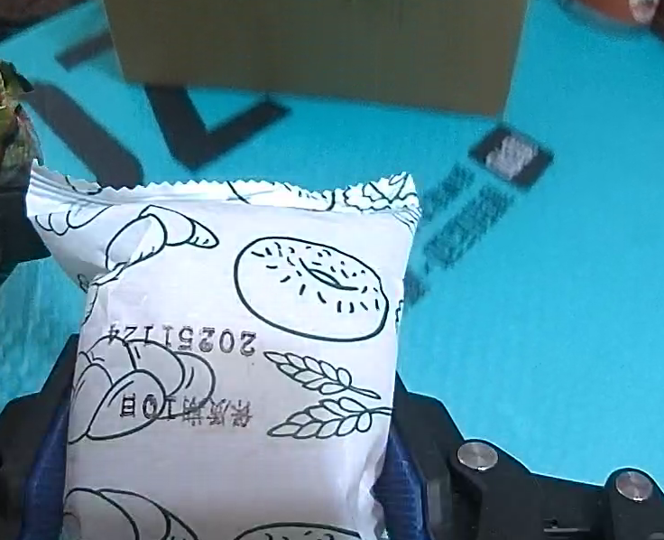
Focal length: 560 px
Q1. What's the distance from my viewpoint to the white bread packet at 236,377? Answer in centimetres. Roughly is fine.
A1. Approx. 8 centimetres

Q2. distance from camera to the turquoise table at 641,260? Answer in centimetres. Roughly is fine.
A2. Approx. 24 centimetres

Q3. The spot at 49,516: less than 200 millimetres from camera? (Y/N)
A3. Y

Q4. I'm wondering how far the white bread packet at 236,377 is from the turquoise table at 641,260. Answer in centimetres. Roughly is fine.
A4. Approx. 23 centimetres

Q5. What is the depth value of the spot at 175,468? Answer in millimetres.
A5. Approx. 78 millimetres

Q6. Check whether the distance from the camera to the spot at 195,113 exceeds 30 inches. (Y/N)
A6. N

